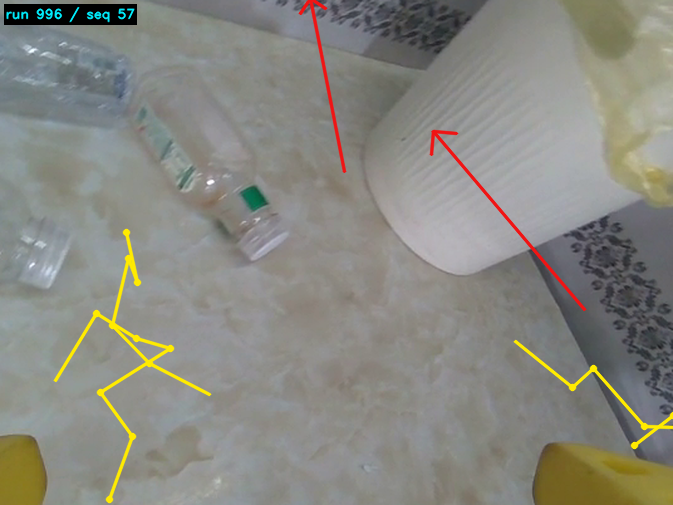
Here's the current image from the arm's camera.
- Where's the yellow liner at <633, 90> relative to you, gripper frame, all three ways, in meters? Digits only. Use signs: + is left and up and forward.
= (-0.236, 0.044, 0.293)
